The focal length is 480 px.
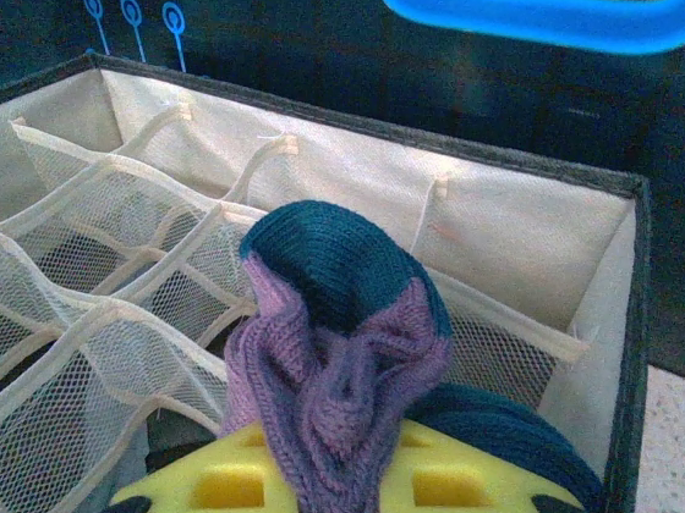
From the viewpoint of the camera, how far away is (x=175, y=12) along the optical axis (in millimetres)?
279

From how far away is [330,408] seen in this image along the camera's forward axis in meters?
0.070

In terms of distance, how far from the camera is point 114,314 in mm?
163

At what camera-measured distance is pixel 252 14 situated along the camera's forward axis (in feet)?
0.828

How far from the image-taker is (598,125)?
19.7 centimetres

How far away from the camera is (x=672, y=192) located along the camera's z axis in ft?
0.645

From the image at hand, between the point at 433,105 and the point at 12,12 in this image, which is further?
the point at 12,12

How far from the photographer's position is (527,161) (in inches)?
7.38

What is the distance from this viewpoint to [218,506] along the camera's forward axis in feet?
0.233

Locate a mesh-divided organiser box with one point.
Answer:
[526,232]

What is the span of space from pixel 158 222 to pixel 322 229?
0.183 metres

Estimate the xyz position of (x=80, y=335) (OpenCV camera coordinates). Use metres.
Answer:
(-0.089, 0.027, 0.159)

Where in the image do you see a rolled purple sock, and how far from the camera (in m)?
(336, 348), 0.087 m

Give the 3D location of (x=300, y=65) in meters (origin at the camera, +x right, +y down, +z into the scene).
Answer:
(-0.022, -0.102, 0.255)

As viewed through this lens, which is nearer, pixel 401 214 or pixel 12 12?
pixel 401 214

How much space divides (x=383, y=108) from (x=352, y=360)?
0.615 ft

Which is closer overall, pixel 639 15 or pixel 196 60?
pixel 639 15

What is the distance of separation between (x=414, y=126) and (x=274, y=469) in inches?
7.94
